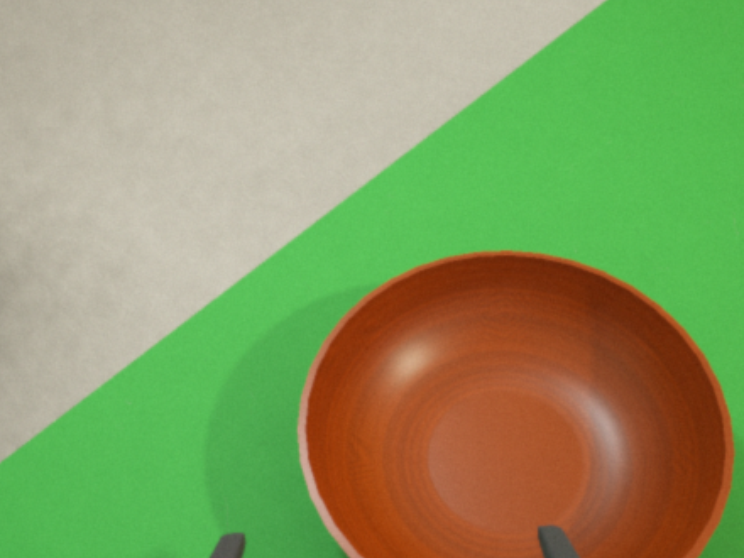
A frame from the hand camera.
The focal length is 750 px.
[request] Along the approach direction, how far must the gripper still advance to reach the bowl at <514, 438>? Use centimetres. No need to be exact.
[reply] 14cm.
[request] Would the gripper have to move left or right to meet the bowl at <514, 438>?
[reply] Right.
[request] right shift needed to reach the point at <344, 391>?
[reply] No.
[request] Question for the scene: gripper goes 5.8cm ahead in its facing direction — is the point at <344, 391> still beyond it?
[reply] Yes.
